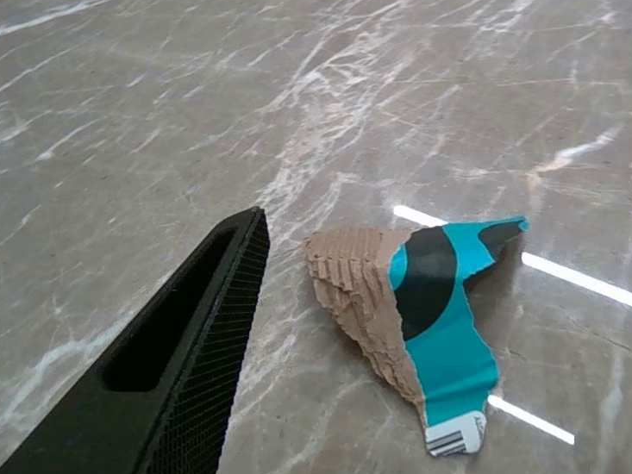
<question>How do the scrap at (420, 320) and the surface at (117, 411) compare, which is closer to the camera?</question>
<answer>Comparing the scrap at (420, 320) and the surface at (117, 411), the smaller distance from the camera belongs to the surface at (117, 411).</answer>
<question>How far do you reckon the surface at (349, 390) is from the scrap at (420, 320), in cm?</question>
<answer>Taking depth into account, the surface at (349, 390) and the scrap at (420, 320) are 3.7 cm apart.</answer>
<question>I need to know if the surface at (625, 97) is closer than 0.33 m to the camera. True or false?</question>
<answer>true</answer>
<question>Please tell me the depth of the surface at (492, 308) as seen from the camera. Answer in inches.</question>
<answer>Relative to the camera, the surface at (492, 308) sits at a depth of 7.1 in.</answer>
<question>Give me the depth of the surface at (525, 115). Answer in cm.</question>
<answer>The surface at (525, 115) is at a depth of 24.1 cm.</answer>
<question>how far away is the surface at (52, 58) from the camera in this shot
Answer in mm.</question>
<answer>The distance between the lens and the surface at (52, 58) is 377 mm.</answer>
